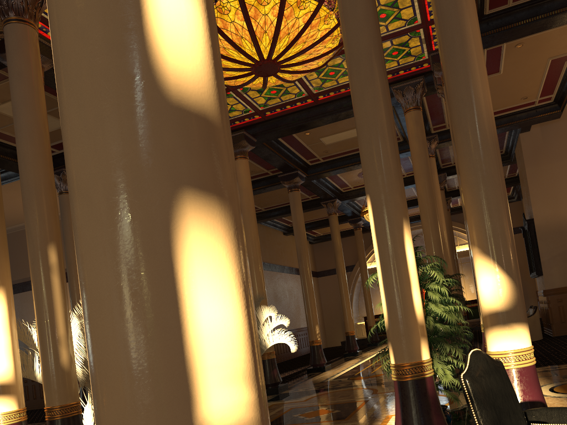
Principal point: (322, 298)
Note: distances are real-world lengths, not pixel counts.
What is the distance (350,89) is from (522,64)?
781cm

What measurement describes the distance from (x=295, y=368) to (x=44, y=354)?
36.9ft

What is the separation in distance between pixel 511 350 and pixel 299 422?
152 inches

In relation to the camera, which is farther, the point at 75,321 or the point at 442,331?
the point at 75,321

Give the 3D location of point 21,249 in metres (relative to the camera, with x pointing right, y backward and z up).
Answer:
(-10.29, -16.46, 1.67)

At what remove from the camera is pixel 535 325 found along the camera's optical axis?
42.6ft

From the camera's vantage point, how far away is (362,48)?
4254 millimetres

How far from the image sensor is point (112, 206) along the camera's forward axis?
88cm

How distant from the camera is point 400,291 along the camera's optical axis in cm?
414

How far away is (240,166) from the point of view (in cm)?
1086

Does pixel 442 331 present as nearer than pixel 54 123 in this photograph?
Yes

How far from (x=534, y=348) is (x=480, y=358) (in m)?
9.90

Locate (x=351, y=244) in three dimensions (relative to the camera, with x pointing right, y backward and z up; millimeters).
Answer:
(1660, -26890, 3013)

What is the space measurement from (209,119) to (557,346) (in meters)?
11.8

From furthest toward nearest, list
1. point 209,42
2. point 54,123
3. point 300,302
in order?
point 300,302, point 54,123, point 209,42

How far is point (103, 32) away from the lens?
90 centimetres

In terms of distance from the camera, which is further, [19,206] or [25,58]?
[19,206]

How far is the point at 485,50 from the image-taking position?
9.42 meters

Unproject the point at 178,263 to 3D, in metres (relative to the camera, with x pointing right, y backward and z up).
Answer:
(-0.27, -0.89, 0.06)

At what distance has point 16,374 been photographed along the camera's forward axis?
570cm

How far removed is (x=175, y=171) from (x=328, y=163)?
14186 mm

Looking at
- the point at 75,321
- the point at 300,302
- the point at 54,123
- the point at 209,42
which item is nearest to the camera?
the point at 209,42

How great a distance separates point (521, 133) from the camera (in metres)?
13.8
